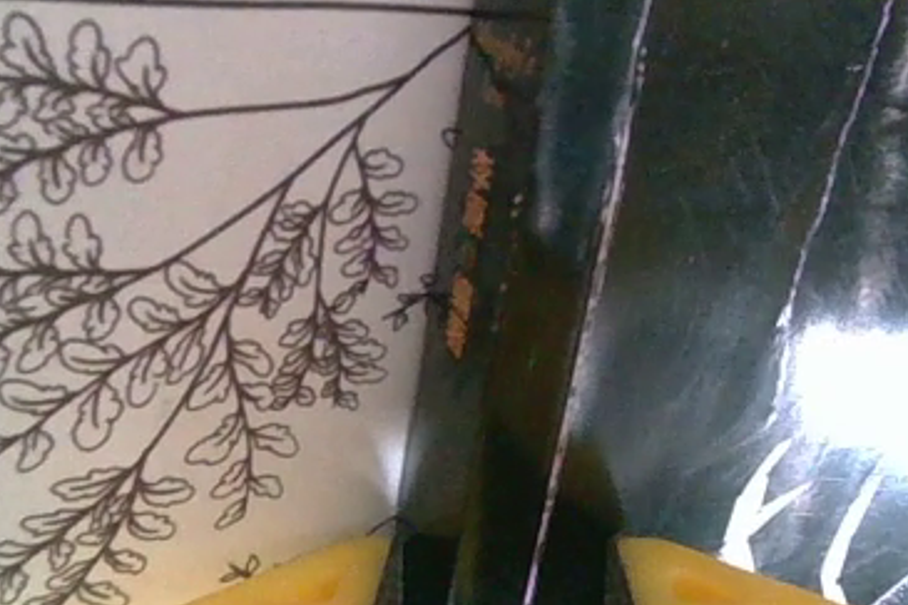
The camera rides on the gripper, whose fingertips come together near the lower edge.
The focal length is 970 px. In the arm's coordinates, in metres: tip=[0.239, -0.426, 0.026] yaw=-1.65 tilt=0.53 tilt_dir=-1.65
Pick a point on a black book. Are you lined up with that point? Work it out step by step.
Black book: at (876, 255)
Going straight down, the gripper lands at: (504, 582)
Gap right in the picture ~ 0.032 m
Gap up in the picture ~ 0.032 m
Picture right, in the arm's axes = (cos(yaw), sin(yaw)) = (cos(-1.65), sin(-1.65)) = (-0.079, -0.997)
Picture up, in the arm's axes = (-sin(yaw), cos(yaw)) = (0.997, -0.079)
Move = gap right * picture right + gap up * picture up = 0.032 * (-0.079, -0.997) + 0.032 * (0.997, -0.079) = (0.029, -0.034) m
Target = tip + move = (0.239, -0.426) + (0.029, -0.034) = (0.268, -0.460) m
Distance to move = sqrt(0.029**2 + (-0.034)**2) = 0.045 m
Lined up (within 0.02 m)? 0.045 >= 0.02, so no
